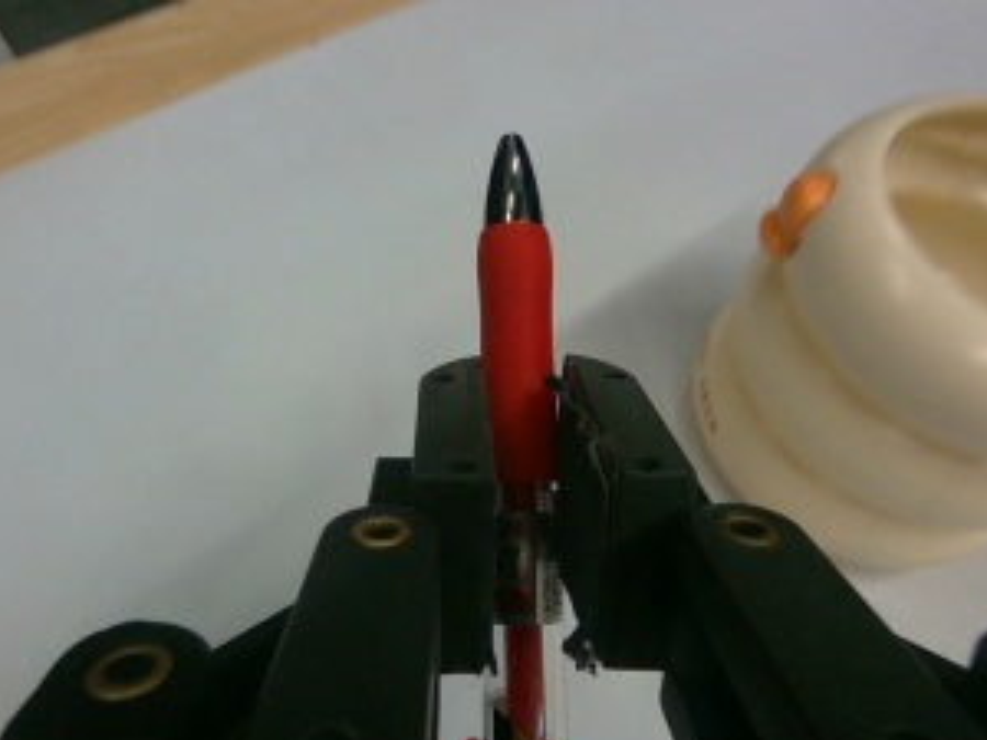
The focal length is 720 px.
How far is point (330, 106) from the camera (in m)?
0.31
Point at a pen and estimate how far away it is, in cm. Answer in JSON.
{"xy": [524, 738], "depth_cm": 8.3}
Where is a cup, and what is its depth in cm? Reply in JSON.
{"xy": [922, 386], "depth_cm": 15.0}
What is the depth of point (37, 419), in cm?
22.8
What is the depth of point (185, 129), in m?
0.30
